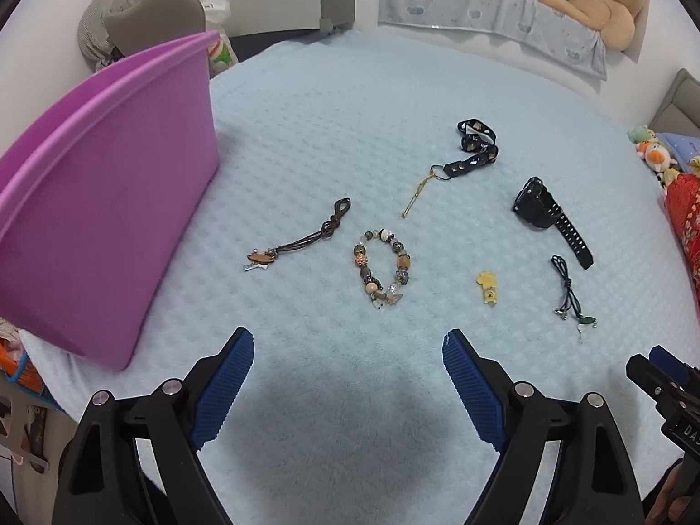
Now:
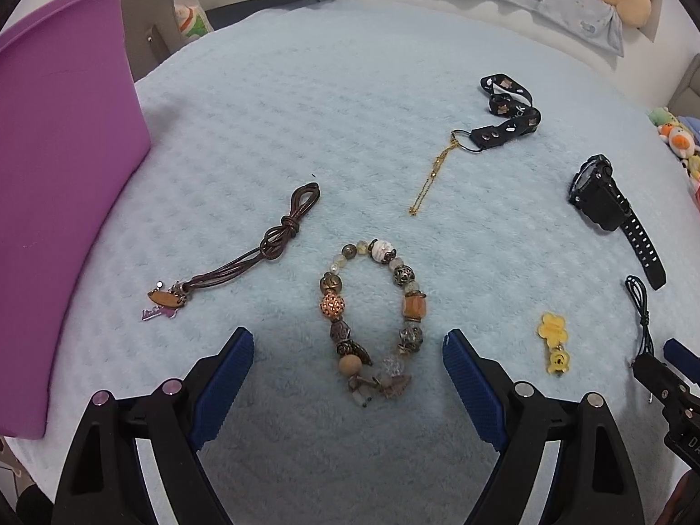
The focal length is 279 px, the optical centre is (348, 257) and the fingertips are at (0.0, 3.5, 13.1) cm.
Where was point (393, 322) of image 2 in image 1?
[393, 269]
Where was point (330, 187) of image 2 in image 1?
[356, 200]
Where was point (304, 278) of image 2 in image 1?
[344, 248]
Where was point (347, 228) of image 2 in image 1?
[367, 224]
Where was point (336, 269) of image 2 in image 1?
[362, 243]
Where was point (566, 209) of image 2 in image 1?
[507, 214]
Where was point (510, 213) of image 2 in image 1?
[463, 216]
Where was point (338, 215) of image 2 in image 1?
[362, 216]
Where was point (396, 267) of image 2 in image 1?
[394, 243]
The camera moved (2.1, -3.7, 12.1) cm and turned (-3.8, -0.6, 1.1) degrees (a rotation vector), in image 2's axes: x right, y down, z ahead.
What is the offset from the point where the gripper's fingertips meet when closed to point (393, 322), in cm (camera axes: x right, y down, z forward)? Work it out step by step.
Same point in image 1: (393, 269)
Lens distortion: small
With the camera's turn undone = (393, 269) rotated by (3.8, 0.6, -1.1) degrees = (396, 250)
Disparity in y = 250 − 322 = -72 px
Pixels from centre = 250 − 257 = -7 px
Depth = (focal length × move down − pixels from centre × move ahead) / disparity = (279 × (-3.7) − (-7) × 12.1) / (-72) = (-1032.3 − (-84.7)) / (-72) = -947.6 / (-72) = 13.2 cm
Right of the camera = (x − centre x) × depth / focal length = (393 − 348) × 13.2 / 279 = 2.1 cm
Down from the camera = (y − centre y) × depth / focal length = (322 − 257) × 13.2 / 279 = 3.1 cm
Offset = (right, down, depth) − fingertips = (2.1, 3.1, 13.2) − (0.0, 3.5, 13.1) = (2.1, -0.4, 0.1) cm
Between the fingers? maybe
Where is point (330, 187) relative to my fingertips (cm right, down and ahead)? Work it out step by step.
Same point in image 1: (356, 200)
Lens distortion: small
With the camera's turn undone = (356, 200) rotated by (3.8, 0.6, -1.1) degrees = (358, 180)
Disparity in x = 358 − 330 = 28 px
Pixels from centre = 358 − 348 = 10 px
Depth = (focal length × move right − pixels from centre × move ahead) / disparity = (279 × 2.1 − 10 × 12.1) / 28 = (585.9 − 121) / 28 = 464.9 / 28 = 16.6 cm
Right of the camera = (x − centre x) × depth / focal length = (330 − 348) × 16.6 / 279 = -1.1 cm
Down from the camera = (y − centre y) × depth / focal length = (187 − 257) × 16.6 / 279 = -4.2 cm
Offset = (right, down, depth) − fingertips = (-1.1, -4.2, 16.6) − (0.0, 3.5, 13.1) = (-1.1, -7.7, 3.5) cm
Between the fingers? no
